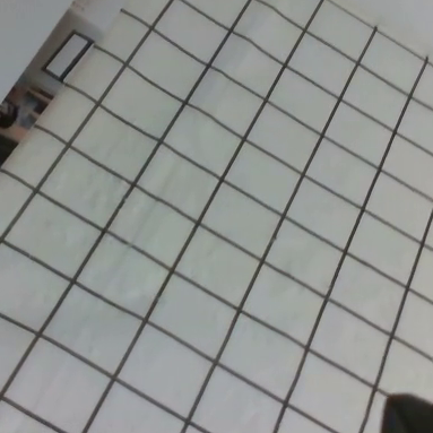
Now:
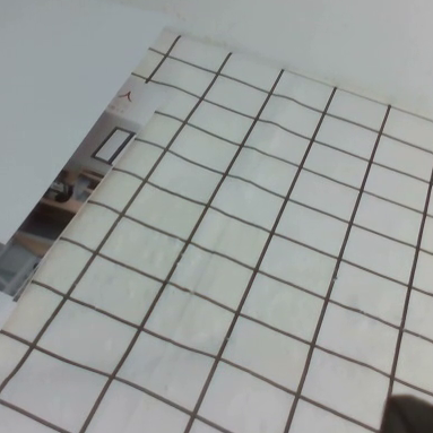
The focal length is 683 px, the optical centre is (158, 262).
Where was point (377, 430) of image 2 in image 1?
[282, 400]
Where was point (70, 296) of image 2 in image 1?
[5, 240]
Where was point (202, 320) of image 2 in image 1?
[136, 276]
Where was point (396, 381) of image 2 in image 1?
[310, 352]
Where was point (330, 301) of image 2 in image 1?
[265, 263]
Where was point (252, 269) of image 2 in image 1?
[194, 222]
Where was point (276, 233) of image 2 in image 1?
[225, 181]
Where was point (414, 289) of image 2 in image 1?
[348, 256]
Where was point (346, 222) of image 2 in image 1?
[299, 172]
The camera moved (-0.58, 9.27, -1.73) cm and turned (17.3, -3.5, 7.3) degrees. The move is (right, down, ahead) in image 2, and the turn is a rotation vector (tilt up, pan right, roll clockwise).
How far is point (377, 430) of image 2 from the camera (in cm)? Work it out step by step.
In image 1: (282, 400)
Lens distortion: small
Corrected for the turn = (282, 400) rotated by (-17.3, 3.5, -7.3) degrees = (376, 617)
Disparity in y = 617 − 430 = 187 px
Pixels from centre = 617 − 262 = 355 px
Depth = (focal length × move down − pixels from centre × move ahead) ÷ disparity = (683 × 9.27 − 355 × (-1.73)) ÷ 187 = (6331.41 − (-614.15)) ÷ 187 = 6945.56 ÷ 187 = 37.1 cm
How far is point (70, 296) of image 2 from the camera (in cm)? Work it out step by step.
In image 1: (5, 240)
Lens distortion: small
Corrected for the turn = (5, 240) rotated by (-17.3, 3.5, -7.3) degrees = (55, 467)
Disparity in y = 467 − 296 = 171 px
Pixels from centre = 467 − 262 = 205 px
Depth = (focal length × move down − pixels from centre × move ahead) ÷ disparity = (683 × 9.27 − 205 × (-1.73)) ÷ 171 = (6331.41 − (-354.65)) ÷ 171 = 6686.06 ÷ 171 = 39.1 cm
